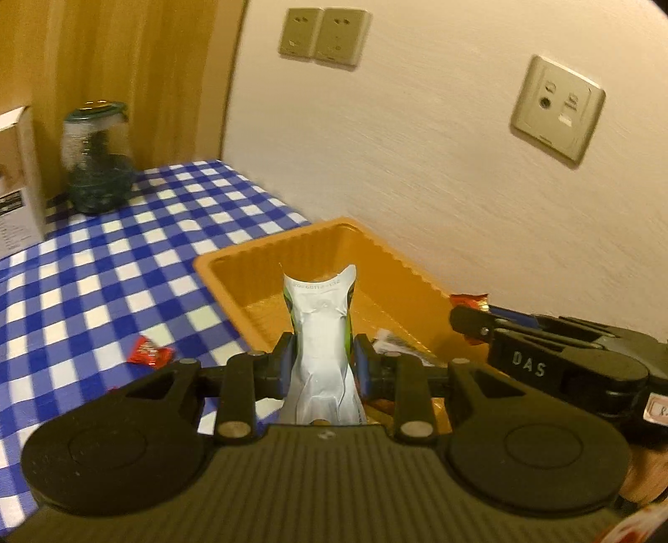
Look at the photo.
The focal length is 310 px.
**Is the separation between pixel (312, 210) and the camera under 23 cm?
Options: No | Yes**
No

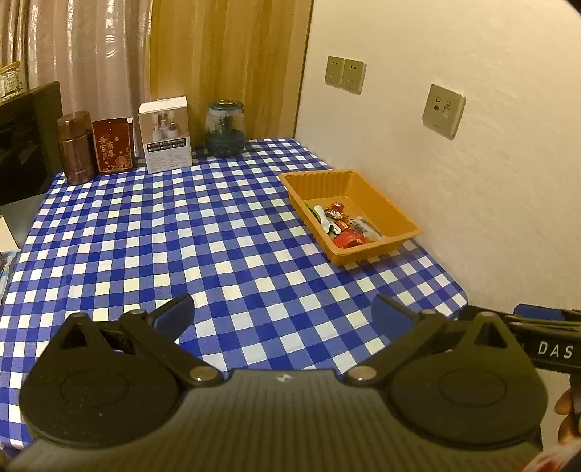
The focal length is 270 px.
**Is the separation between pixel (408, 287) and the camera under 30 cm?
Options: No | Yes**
No

